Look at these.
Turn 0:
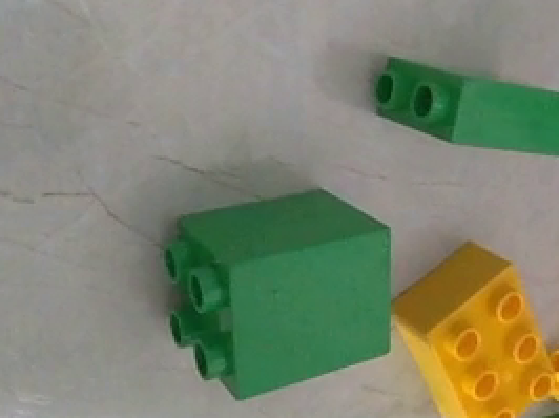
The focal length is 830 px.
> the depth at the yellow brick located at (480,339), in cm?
That's 22.2 centimetres.
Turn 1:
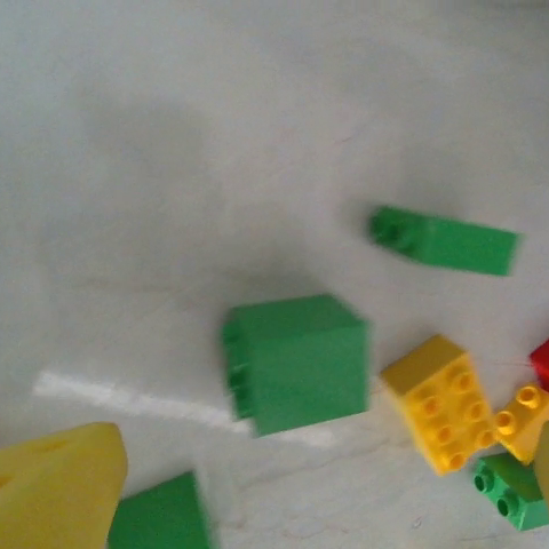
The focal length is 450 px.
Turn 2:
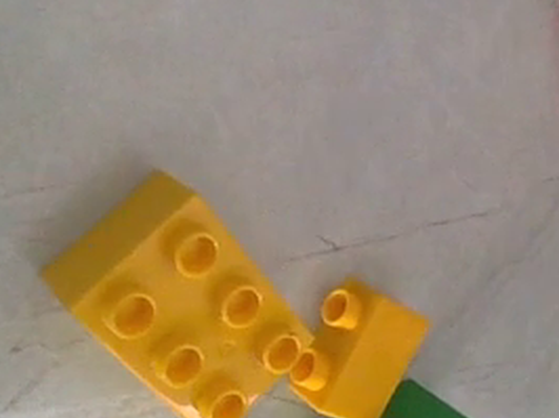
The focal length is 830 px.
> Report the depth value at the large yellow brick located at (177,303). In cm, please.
I'd say 16.0 centimetres.
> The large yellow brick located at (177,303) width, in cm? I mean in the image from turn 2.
I'd put it at 3.1 centimetres.
